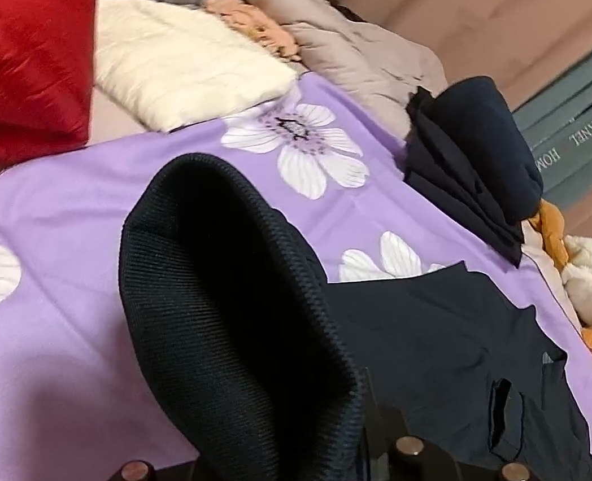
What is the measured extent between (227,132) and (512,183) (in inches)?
19.85

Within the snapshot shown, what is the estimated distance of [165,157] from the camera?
0.936ft

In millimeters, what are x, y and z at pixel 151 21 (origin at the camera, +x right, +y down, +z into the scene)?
(-188, -285, 351)

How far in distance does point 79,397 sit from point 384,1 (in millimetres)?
1557

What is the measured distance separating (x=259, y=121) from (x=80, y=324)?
327 mm

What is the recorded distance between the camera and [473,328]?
1.324ft

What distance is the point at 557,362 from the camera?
0.54m

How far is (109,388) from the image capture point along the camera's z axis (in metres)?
0.16

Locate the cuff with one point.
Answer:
(239,340)

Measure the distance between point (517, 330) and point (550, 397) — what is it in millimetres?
146

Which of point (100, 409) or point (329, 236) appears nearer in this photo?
point (100, 409)

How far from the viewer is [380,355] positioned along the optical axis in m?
0.29

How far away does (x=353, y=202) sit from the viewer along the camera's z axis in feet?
1.42

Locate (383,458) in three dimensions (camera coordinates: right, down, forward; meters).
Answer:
(0.020, 0.051, 0.069)

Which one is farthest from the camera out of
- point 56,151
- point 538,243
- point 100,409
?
point 538,243

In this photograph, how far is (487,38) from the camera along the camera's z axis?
3.438 ft

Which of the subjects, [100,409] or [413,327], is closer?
[100,409]

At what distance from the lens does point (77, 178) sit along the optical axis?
0.735 feet
